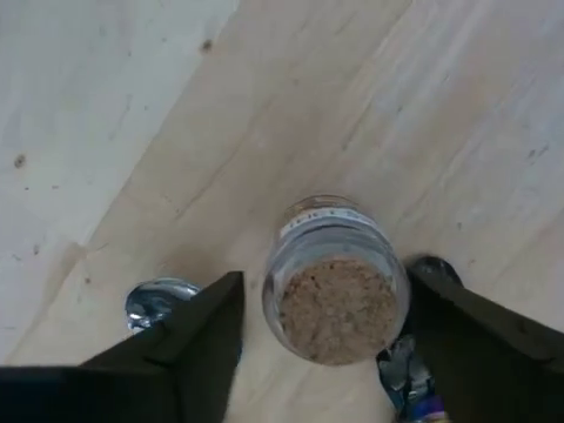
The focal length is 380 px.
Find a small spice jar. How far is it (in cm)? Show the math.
Position in the image: (335, 286)
Opposite edges: (268, 260), (408, 305)
Apparent size = √((408 − 268)² + (305 − 260)²) = 147 px
Real size ≈ 3.8 cm
Distance = focal length × real size ÷ apparent size = 380 × 3.8 ÷ 147 = 9.8 cm
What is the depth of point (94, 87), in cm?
13.8
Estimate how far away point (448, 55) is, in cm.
13.2
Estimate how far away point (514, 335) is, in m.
0.066
